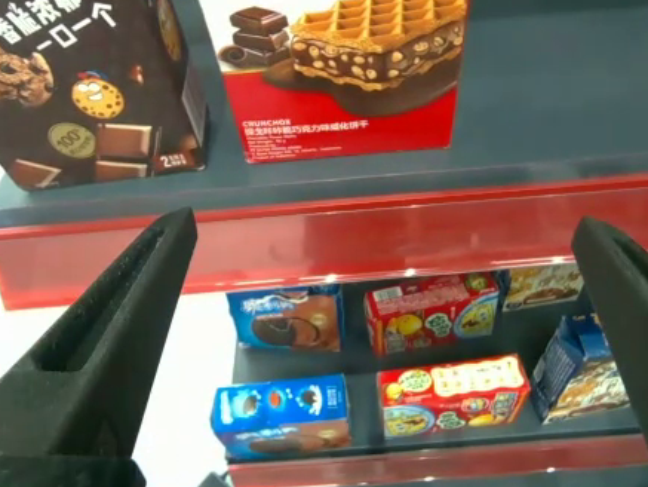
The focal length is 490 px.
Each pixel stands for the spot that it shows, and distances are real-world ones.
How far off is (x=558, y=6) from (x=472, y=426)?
39.4cm

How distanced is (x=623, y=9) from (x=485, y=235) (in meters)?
0.176

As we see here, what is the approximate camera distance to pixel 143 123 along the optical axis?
0.203 m

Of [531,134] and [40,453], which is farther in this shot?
[531,134]

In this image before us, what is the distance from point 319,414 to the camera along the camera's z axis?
1.485ft

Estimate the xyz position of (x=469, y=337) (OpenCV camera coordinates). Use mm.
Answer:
(172, 111, 562)

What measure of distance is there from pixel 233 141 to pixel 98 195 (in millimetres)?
64

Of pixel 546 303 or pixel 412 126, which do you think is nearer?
pixel 412 126

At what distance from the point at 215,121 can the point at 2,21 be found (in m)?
0.094

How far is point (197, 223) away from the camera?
210 mm

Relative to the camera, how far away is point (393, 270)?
22.2cm

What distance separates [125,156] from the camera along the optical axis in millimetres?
215

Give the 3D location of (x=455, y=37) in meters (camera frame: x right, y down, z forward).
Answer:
(0.048, -0.075, 0.177)

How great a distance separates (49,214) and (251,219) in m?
0.091

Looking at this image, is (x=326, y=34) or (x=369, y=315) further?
(x=369, y=315)

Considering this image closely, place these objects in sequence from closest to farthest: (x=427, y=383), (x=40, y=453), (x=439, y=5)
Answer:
(x=40, y=453) < (x=439, y=5) < (x=427, y=383)

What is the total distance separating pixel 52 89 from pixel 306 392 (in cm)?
35.3

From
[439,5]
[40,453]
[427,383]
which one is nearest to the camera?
[40,453]

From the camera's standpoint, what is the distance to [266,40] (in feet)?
0.573

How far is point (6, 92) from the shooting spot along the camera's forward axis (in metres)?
0.187

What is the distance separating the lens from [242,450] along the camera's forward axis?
484mm

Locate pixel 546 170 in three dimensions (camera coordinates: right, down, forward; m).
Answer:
(0.096, -0.032, 0.206)

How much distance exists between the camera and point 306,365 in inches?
22.48
